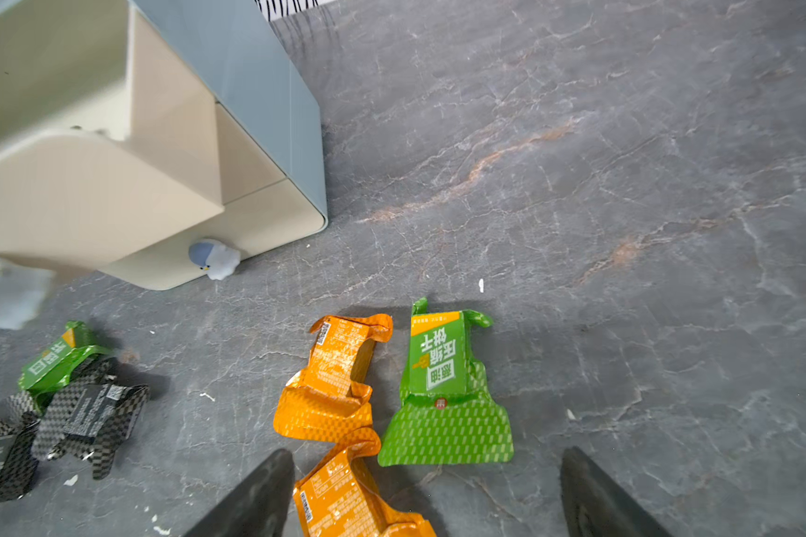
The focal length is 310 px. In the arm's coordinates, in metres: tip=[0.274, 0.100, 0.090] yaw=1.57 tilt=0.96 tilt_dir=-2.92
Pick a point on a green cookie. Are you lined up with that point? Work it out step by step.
Green cookie: pixel (443, 392)
Spot straight below the gripper: (470, 453)
Error right in the image ≈ -0.012 m
Error up in the image ≈ 0.026 m
Image right, in the arm's axes = (cos(yaw), sin(yaw)) = (cos(1.57), sin(1.57)) = (0.001, 1.000)
Image up, in the arm's axes = (-sin(yaw), cos(yaw)) = (-1.000, 0.001)
Move = error right × image right + error up × image up = -0.012 × (0.001, 1.000) + 0.026 × (-1.000, 0.001) = (-0.026, -0.012) m
New position = tip + move = (0.274, 0.100) + (-0.026, -0.012) = (0.248, 0.088) m
Distance to move = √((-0.026)² + (-0.012)²) = 0.029 m
Lined up (within 0.02 m)? 0.029 ≥ 0.02, so no
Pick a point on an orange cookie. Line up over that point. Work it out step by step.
Orange cookie: pixel (353, 513)
Spot straight below the gripper: (470, 453)
Error right in the image ≈ -0.058 m
Error up in the image ≈ -0.025 m
Image right, in the arm's axes = (cos(yaw), sin(yaw)) = (cos(1.57), sin(1.57)) = (0.001, 1.000)
Image up, in the arm's axes = (-sin(yaw), cos(yaw)) = (-1.000, 0.001)
Move = error right × image right + error up × image up = -0.058 × (0.001, 1.000) + (-0.025) × (-1.000, 0.001) = (0.025, -0.058) m
New position = tip + move = (0.274, 0.100) + (0.025, -0.058) = (0.299, 0.042) m
Distance to move = √(0.025² + (-0.058)²) = 0.063 m
Already lined up (within 0.02 m)? 0.063 ≥ 0.02, so no
